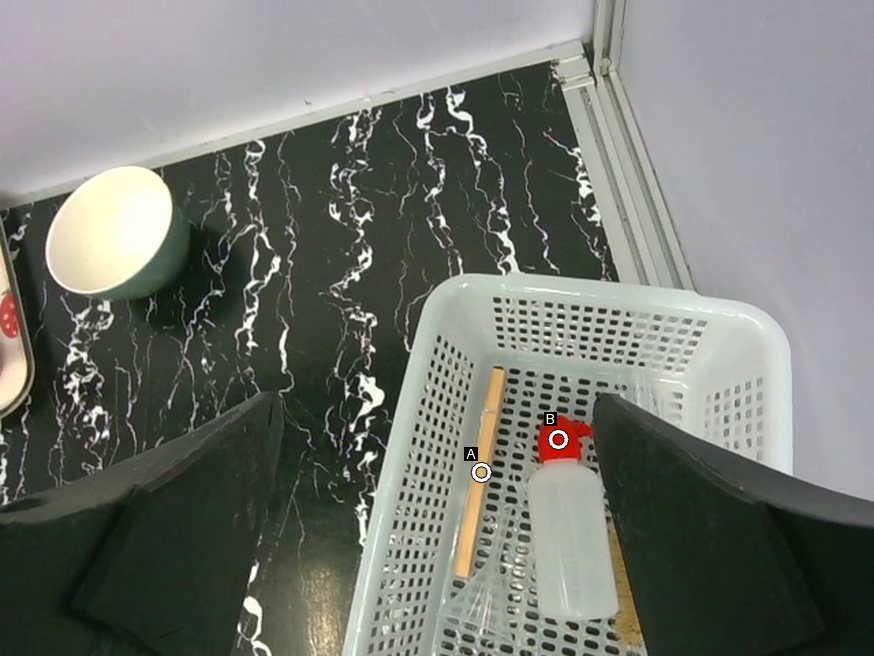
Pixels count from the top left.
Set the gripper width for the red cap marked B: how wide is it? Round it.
Around 3 centimeters.
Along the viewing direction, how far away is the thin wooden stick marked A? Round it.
Around 46 centimeters.
